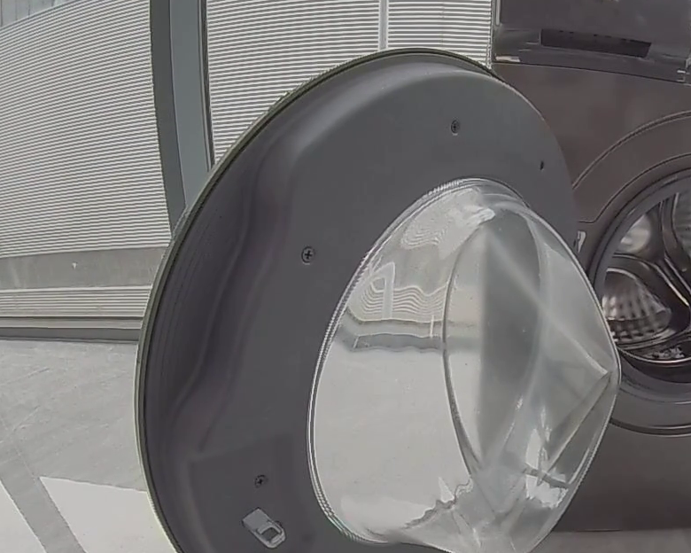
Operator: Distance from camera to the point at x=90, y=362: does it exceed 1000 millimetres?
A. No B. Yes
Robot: B
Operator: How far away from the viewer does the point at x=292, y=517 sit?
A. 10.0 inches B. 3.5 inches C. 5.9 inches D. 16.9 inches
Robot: A
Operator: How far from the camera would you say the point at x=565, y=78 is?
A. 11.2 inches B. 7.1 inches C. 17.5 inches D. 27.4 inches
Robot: C
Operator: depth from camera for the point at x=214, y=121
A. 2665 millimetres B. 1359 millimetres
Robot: B
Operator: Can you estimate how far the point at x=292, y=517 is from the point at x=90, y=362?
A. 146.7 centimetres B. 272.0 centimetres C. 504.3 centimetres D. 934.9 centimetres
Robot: A
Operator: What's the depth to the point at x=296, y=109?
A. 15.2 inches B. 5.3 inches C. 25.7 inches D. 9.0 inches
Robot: D
